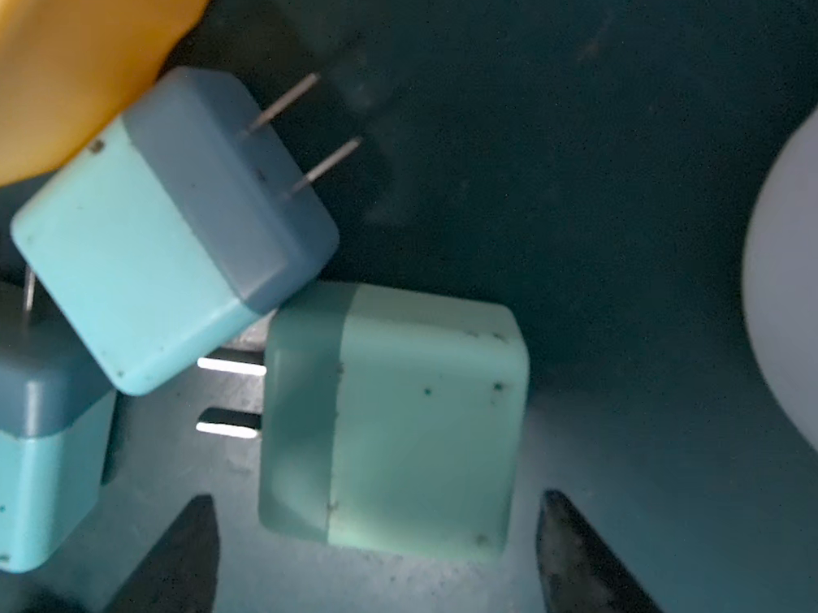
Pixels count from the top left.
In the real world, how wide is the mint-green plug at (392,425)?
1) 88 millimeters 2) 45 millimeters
2
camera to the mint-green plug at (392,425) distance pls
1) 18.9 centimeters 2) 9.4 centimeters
2
